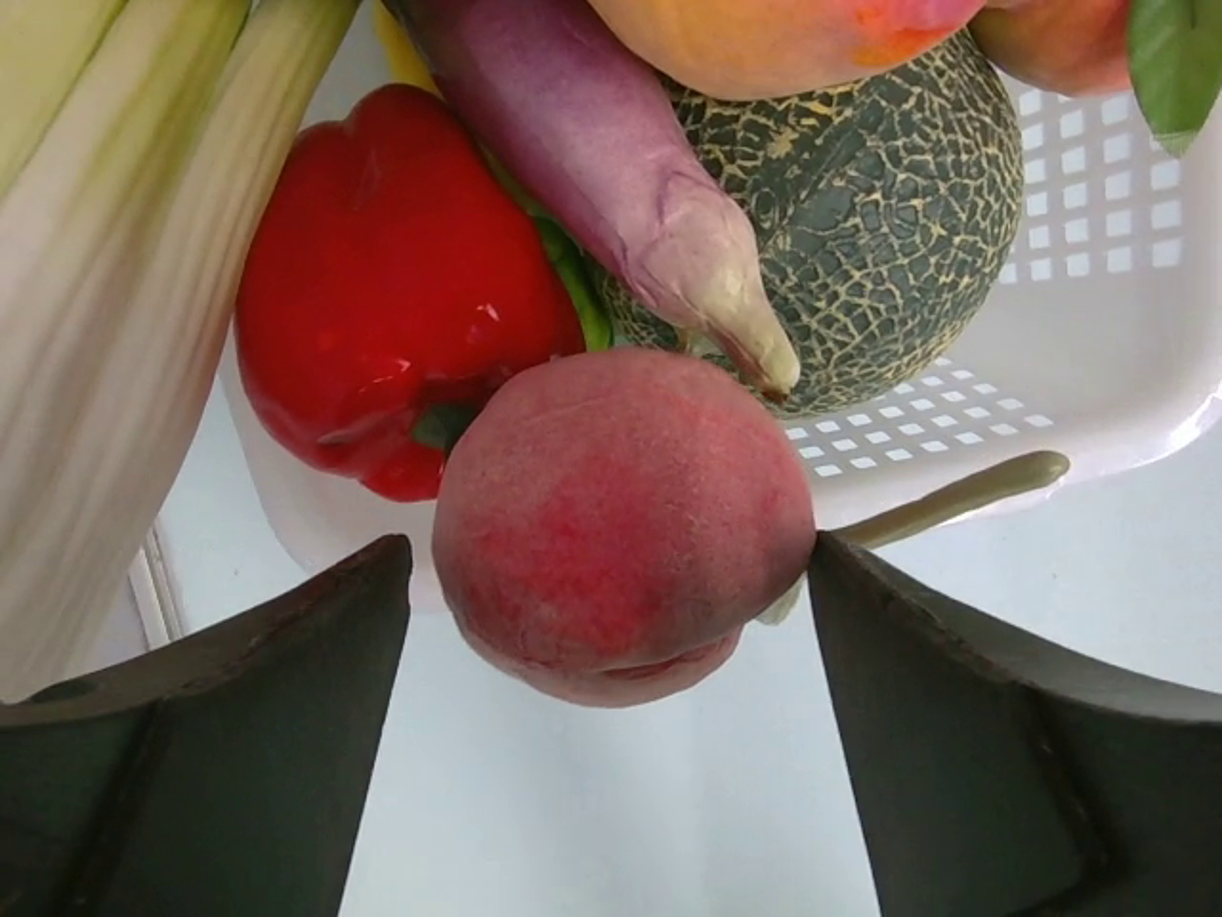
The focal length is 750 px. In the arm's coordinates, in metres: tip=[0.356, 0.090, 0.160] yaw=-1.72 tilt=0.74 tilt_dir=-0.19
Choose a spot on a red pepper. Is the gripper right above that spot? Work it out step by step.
Red pepper: at (392, 287)
Going straight down, the gripper lands at: (608, 553)
Error right in the picture ≈ -0.042 m
Error up in the picture ≈ 0.052 m
Picture right, in the arm's axes = (cos(yaw), sin(yaw)) = (cos(-1.72), sin(-1.72)) = (-0.149, -0.989)
Picture up, in the arm's axes = (-sin(yaw), cos(yaw)) = (0.989, -0.149)
Move = error right × picture right + error up × picture up = -0.042 × (-0.149, -0.989) + 0.052 × (0.989, -0.149) = (0.058, 0.034) m
Target = tip + move = (0.356, 0.090) + (0.058, 0.034) = (0.414, 0.124) m
Distance to move = √(0.058² + 0.034²) = 0.067 m
Lined up (within 0.02 m)? 0.067 ≥ 0.02, so no
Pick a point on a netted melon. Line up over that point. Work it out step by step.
Netted melon: at (869, 211)
Going straight down, the gripper lands at: (608, 553)
Error right in the picture ≈ 0.056 m
Error up in the picture ≈ 0.069 m
Picture right, in the arm's axes = (cos(yaw), sin(yaw)) = (cos(-1.72), sin(-1.72)) = (-0.149, -0.989)
Picture up, in the arm's axes = (-sin(yaw), cos(yaw)) = (0.989, -0.149)
Move = error right × picture right + error up × picture up = 0.056 × (-0.149, -0.989) + 0.069 × (0.989, -0.149) = (0.060, -0.066) m
Target = tip + move = (0.356, 0.090) + (0.060, -0.066) = (0.416, 0.024) m
Distance to move = √(0.060² + (-0.066)²) = 0.089 m
Already lined up (within 0.02 m)? 0.089 ≥ 0.02, so no
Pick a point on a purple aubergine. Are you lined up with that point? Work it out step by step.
Purple aubergine: at (611, 172)
Going straight down, the gripper lands at: (608, 553)
Error right in the picture ≈ 0.001 m
Error up in the picture ≈ 0.074 m
Picture right, in the arm's axes = (cos(yaw), sin(yaw)) = (cos(-1.72), sin(-1.72)) = (-0.149, -0.989)
Picture up, in the arm's axes = (-sin(yaw), cos(yaw)) = (0.989, -0.149)
Move = error right × picture right + error up × picture up = 0.001 × (-0.149, -0.989) + 0.074 × (0.989, -0.149) = (0.073, -0.012) m
Target = tip + move = (0.356, 0.090) + (0.073, -0.012) = (0.429, 0.078) m
Distance to move = √(0.073² + (-0.012)²) = 0.074 m
Lined up (within 0.02 m)? 0.074 ≥ 0.02, so no
